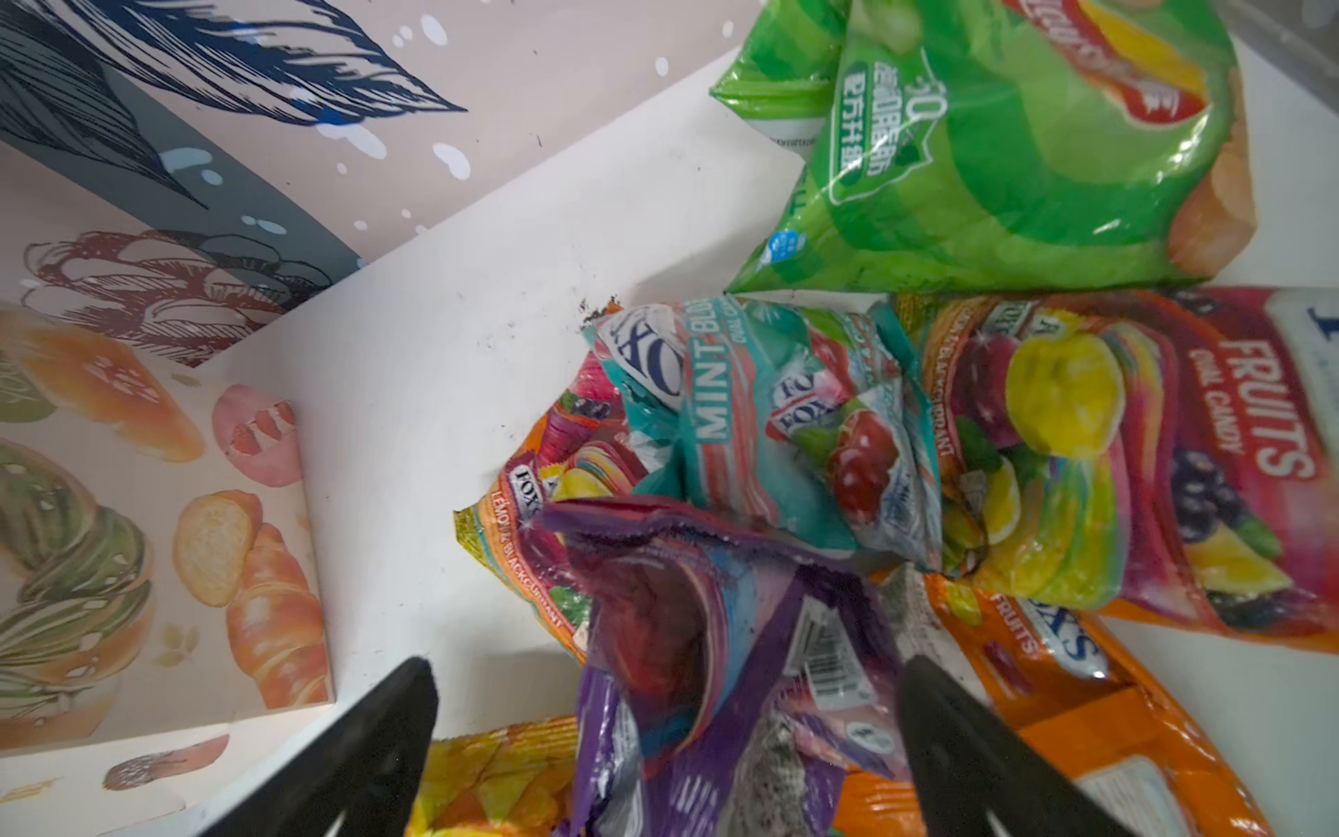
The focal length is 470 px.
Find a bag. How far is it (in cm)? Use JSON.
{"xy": [1137, 423], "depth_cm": 13.7}
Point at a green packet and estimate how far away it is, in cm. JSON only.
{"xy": [1029, 144], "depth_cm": 14.6}
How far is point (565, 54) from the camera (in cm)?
31.1
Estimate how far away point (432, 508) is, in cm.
28.1
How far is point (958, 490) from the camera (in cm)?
16.1
